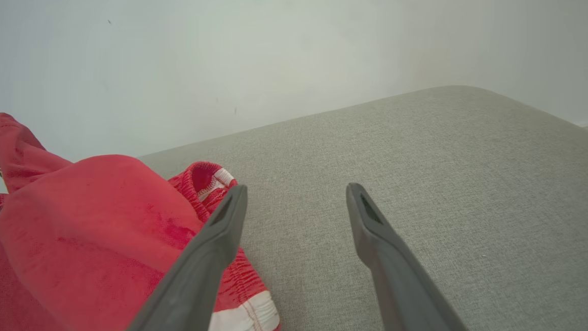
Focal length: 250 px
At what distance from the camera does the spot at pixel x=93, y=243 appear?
The camera is 7.0 inches from the spot at pixel x=93, y=243.

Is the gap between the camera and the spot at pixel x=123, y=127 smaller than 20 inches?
No.

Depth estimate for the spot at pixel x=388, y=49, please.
Depth: 22.1 inches.

